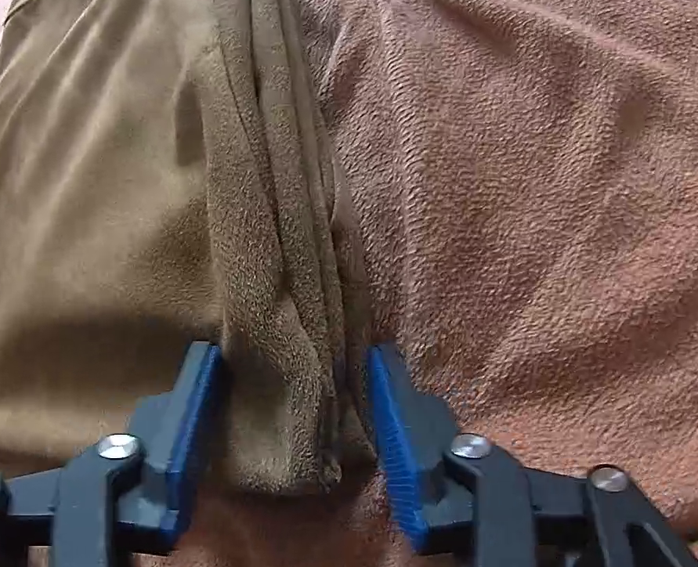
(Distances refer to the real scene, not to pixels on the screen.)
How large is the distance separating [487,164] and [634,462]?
0.349 ft

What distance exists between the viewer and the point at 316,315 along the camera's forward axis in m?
0.151

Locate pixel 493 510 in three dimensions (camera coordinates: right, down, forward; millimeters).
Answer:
(24, 36, 70)

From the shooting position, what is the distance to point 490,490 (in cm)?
7.5

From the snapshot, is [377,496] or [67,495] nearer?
[67,495]

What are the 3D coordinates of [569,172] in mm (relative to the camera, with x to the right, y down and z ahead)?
(74, -35, 150)

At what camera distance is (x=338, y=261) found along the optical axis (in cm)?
16.7

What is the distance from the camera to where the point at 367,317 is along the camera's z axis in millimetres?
164

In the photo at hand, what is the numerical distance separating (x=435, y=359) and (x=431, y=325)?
0.036 ft

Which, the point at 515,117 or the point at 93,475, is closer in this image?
the point at 93,475

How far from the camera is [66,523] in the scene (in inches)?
2.36

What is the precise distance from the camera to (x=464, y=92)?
0.164 meters

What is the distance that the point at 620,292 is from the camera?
0.432 feet

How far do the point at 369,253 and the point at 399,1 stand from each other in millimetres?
108

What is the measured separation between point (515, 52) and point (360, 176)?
7.6cm

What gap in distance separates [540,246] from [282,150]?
3.62 inches

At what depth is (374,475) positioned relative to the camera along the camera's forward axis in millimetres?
151

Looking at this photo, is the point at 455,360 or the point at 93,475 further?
the point at 455,360

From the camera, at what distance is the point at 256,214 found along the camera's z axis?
0.156 meters

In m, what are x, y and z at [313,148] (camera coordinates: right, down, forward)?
(-0.012, -0.048, 0.171)

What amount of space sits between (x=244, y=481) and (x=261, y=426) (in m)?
0.021
